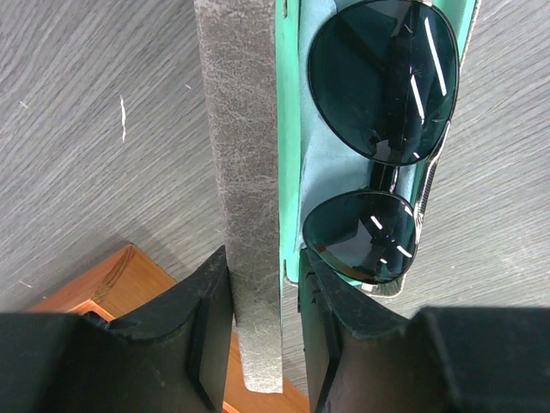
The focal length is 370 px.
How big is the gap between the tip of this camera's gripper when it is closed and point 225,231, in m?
0.05

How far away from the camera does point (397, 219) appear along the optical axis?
0.546ft

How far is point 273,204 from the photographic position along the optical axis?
0.10m

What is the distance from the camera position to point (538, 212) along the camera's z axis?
179mm

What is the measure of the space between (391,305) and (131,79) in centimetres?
19.5

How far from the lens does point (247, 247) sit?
4.24 inches

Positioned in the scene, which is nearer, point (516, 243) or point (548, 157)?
point (548, 157)

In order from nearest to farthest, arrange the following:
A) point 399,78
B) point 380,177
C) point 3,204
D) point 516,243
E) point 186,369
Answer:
point 186,369
point 399,78
point 380,177
point 516,243
point 3,204

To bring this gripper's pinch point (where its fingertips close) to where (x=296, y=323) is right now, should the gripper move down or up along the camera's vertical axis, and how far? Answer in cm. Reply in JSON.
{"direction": "down", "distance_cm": 6.3}

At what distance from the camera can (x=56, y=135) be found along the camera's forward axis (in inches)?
7.93

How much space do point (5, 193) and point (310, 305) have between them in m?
0.23

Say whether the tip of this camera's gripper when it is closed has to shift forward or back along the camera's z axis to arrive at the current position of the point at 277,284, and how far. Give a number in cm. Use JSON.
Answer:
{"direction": "back", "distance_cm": 3.3}

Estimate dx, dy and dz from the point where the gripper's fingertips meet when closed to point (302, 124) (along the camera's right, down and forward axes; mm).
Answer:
(16, -54, 12)

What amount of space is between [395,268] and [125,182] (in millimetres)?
154

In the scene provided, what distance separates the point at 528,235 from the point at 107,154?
225 millimetres

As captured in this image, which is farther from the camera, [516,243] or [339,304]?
[516,243]

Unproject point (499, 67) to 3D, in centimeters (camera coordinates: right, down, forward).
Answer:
(8.9, -5.5, 14.6)

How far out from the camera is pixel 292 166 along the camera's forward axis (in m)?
0.17

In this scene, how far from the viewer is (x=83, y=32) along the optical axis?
0.545 feet

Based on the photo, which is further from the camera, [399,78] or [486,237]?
[486,237]

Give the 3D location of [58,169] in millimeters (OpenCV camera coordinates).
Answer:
(-128, -21, 216)

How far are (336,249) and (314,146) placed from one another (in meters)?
0.05

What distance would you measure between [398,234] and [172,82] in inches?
4.95

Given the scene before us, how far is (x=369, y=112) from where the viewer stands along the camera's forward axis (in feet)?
0.48

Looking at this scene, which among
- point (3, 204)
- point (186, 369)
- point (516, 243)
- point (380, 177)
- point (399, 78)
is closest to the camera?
point (186, 369)

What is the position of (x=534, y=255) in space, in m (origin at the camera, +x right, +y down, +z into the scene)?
(0.136, 0.026, 0.194)

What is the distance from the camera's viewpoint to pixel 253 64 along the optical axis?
78 mm
